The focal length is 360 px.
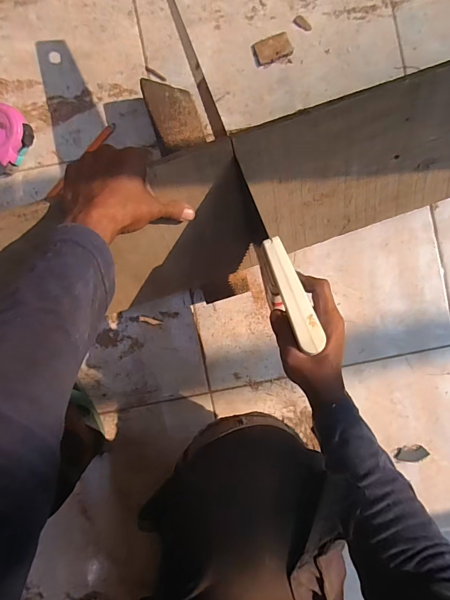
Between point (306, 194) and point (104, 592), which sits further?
point (104, 592)

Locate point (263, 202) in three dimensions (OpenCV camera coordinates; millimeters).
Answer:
(48, -122, 451)

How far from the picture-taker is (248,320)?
57.6cm

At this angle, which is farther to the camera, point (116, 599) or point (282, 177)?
point (116, 599)

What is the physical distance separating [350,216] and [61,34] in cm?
53.2

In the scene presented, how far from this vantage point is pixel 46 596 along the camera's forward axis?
0.58 m

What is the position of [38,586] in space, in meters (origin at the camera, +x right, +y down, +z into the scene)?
(-0.294, 0.453, 0.574)

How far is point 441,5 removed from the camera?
0.58 metres

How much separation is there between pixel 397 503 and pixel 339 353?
0.15m

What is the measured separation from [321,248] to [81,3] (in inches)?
21.27

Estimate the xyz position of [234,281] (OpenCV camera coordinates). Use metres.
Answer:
(0.014, -0.026, 0.526)

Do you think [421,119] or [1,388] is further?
[421,119]

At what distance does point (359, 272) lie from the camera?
578 mm

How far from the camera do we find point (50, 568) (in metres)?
0.58

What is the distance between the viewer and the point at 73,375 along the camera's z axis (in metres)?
0.31

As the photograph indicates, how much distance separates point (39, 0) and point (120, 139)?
25.4cm

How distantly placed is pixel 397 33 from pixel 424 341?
1.617ft

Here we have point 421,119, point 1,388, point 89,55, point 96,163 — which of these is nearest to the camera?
point 1,388

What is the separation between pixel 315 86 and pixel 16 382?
0.58 m

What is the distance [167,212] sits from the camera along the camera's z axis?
39.5cm

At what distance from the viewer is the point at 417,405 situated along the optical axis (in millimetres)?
576

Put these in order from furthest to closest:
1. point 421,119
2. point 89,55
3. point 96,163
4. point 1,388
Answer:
point 89,55 → point 421,119 → point 96,163 → point 1,388

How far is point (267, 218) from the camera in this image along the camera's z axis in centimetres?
47.2
